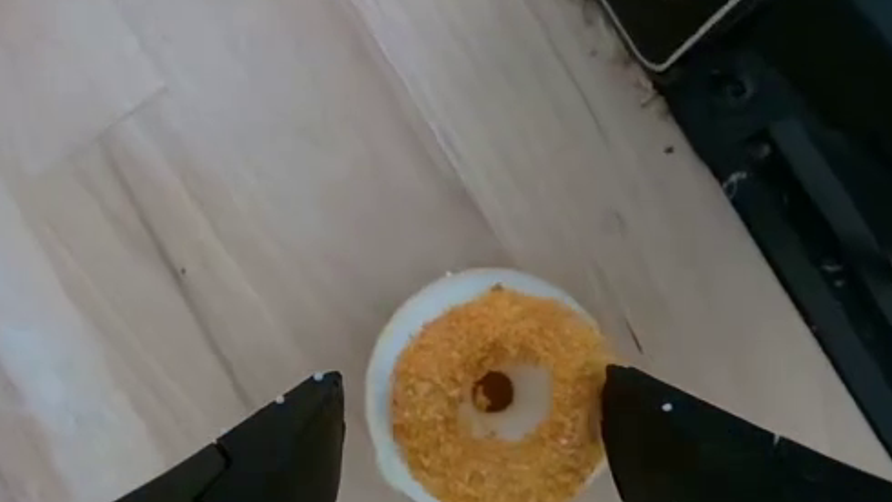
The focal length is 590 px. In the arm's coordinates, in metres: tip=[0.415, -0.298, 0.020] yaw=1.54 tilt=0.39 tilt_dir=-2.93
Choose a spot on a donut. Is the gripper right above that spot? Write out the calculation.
Donut: at (499, 375)
Where the gripper would land: (467, 383)
Error right in the image ≈ 0.006 m
Error up in the image ≈ 0.002 m
Image right, in the arm's axes = (cos(yaw), sin(yaw)) = (cos(1.54), sin(1.54)) = (0.031, 1.000)
Image up, in the arm's axes = (-sin(yaw), cos(yaw)) = (-1.000, 0.031)
Move = error right * image right + error up * image up = 0.006 * (0.031, 1.000) + 0.002 * (-1.000, 0.031) = (-0.002, 0.006) m
Target = tip + move = (0.415, -0.298) + (-0.002, 0.006) = (0.413, -0.292) m
Length of the move = sqrt((-0.002)^2 + 0.006^2) = 0.006 m
Lined up (within 0.02 m)? 0.006 < 0.02, so yes
